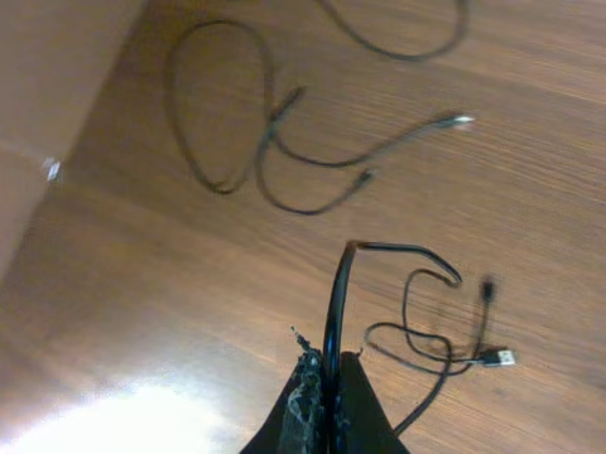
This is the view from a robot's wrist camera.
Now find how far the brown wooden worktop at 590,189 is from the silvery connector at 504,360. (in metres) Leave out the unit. 0.192
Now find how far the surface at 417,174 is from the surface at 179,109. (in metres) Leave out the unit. 0.315
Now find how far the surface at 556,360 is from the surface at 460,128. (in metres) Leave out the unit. 0.254
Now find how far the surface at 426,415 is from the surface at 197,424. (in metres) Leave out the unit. 0.237
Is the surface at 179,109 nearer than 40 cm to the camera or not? Nope.
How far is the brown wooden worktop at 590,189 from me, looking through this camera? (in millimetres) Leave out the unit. 387
